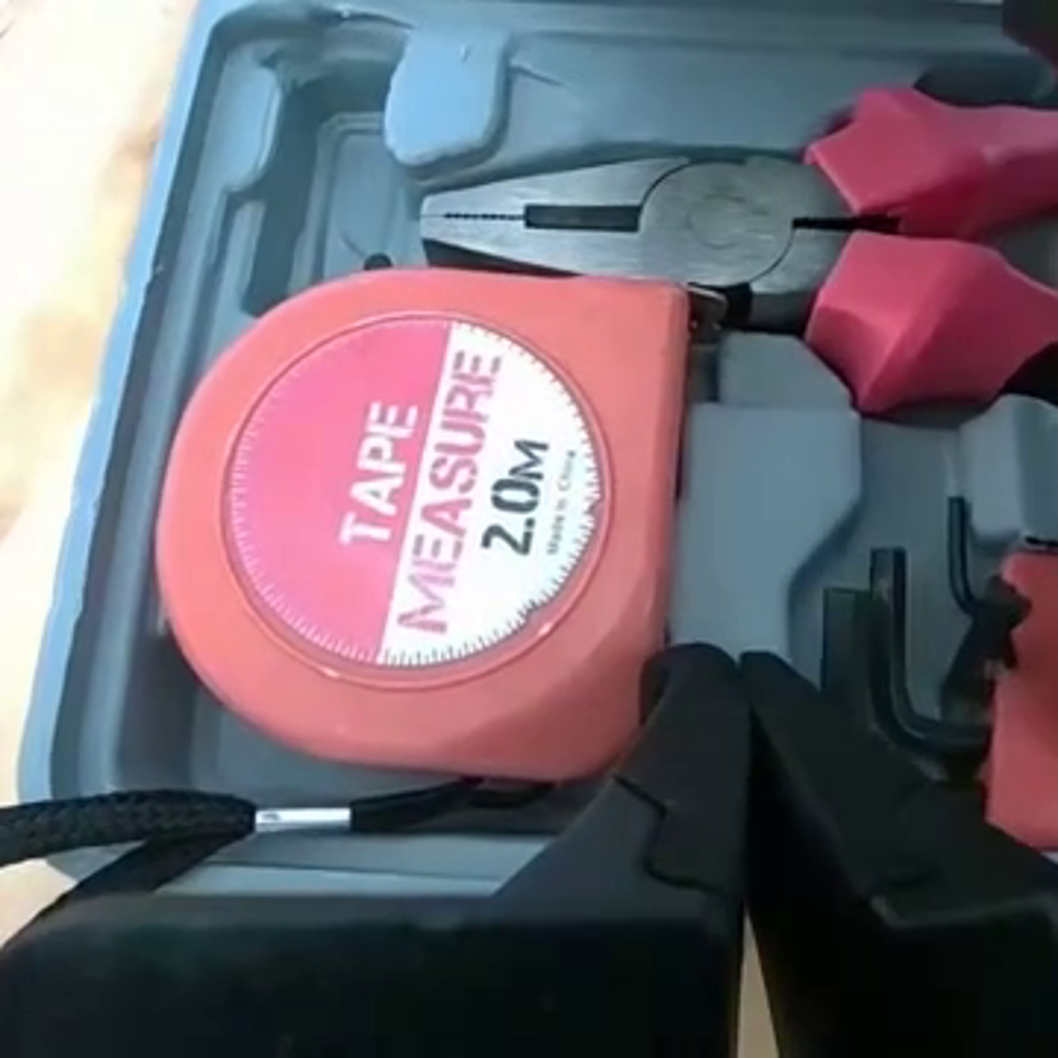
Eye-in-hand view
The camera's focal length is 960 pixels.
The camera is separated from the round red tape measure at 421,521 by 11.3cm.
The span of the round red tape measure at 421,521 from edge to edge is 6.1cm.
